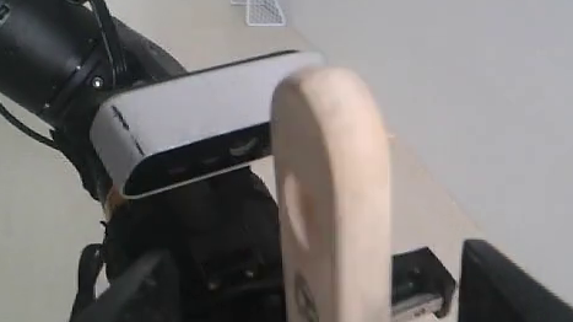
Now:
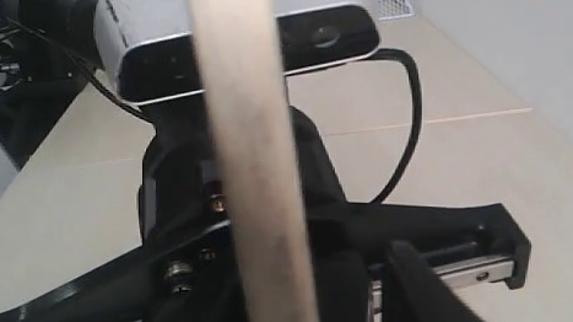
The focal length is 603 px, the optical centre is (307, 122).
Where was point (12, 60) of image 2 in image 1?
out of view
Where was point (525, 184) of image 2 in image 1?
[391, 211]
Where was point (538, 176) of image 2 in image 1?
[401, 203]
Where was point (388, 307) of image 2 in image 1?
on the gripper
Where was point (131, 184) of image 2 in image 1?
out of view
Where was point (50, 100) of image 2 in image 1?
out of view
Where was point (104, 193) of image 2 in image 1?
out of view
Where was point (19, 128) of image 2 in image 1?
out of view
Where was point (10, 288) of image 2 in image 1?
out of view
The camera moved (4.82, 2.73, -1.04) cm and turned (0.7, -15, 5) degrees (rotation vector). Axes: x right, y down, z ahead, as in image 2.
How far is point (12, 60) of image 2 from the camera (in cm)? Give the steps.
Match in image 1: out of view, so can't triangulate
Depth by eye ≈ 114.5 cm
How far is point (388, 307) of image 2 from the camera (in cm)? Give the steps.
Match in image 1: it moves with the camera, so can't triangulate
Depth by eye ≈ 10.5 cm
